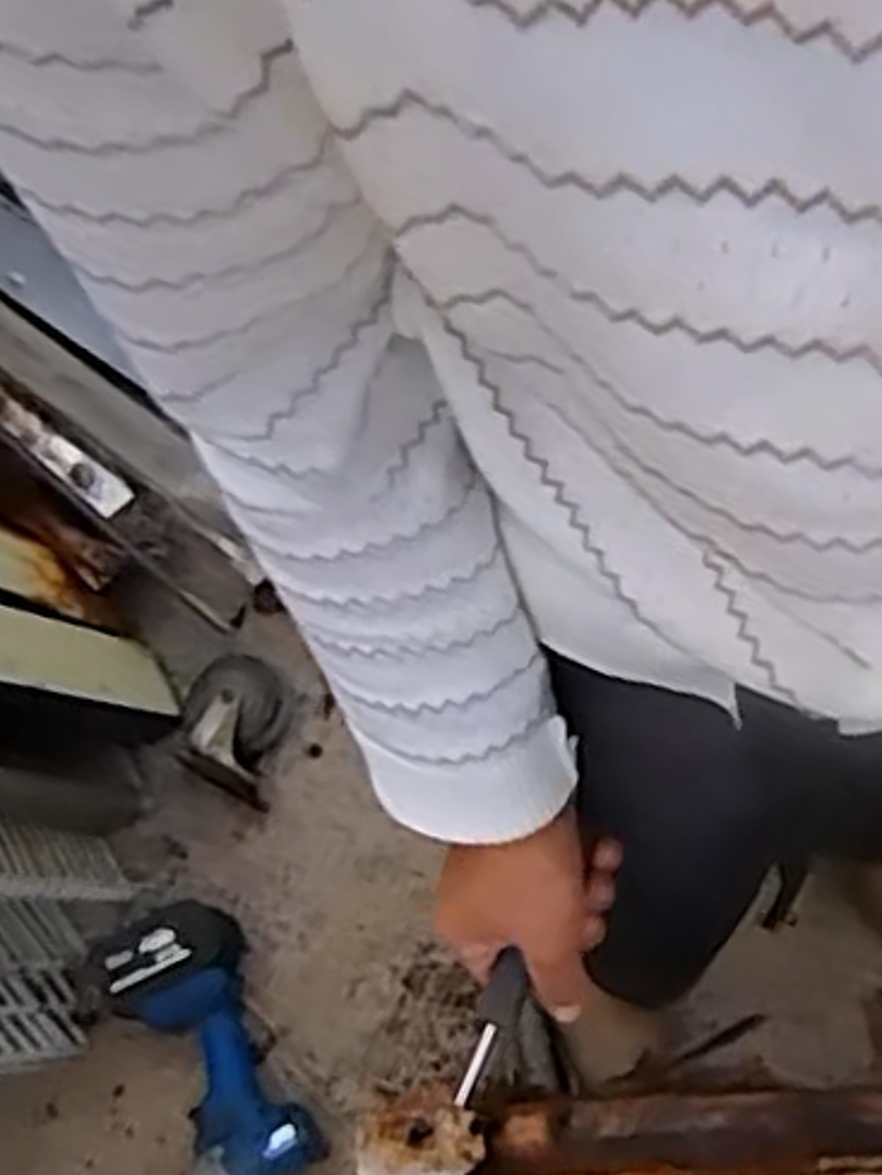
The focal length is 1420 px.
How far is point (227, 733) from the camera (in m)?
1.30
